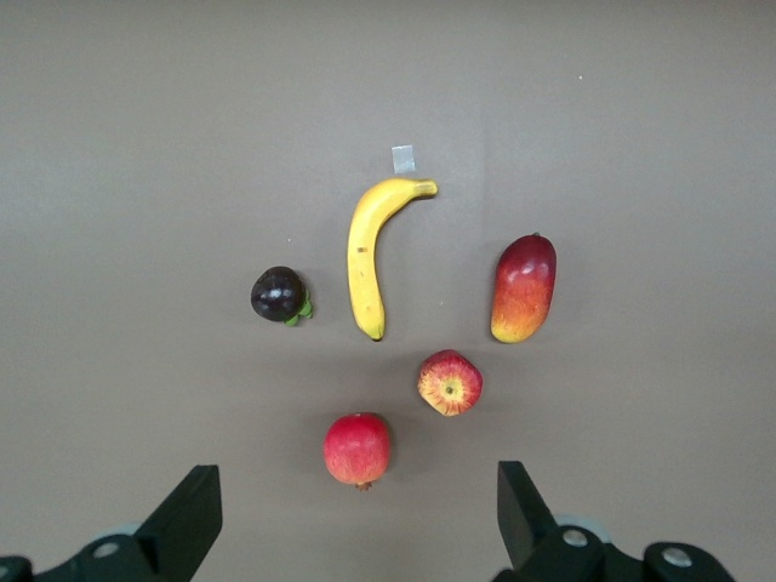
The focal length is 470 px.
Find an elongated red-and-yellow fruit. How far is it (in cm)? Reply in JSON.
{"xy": [524, 290], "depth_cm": 49.1}
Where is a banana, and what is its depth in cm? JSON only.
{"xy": [386, 197], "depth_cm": 51.3}
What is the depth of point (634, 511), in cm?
56.8
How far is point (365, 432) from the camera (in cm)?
51.9
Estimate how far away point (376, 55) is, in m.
0.524
